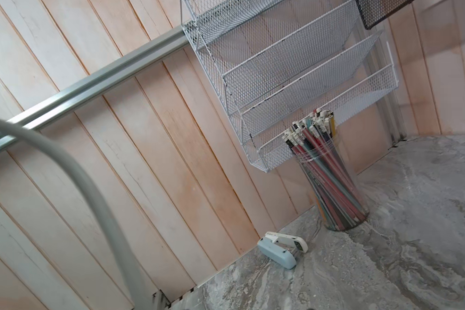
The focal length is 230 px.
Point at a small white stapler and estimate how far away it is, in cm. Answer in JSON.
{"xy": [279, 246], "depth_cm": 41.4}
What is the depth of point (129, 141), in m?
0.51
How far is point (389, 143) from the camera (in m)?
0.63
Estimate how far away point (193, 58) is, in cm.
51.2
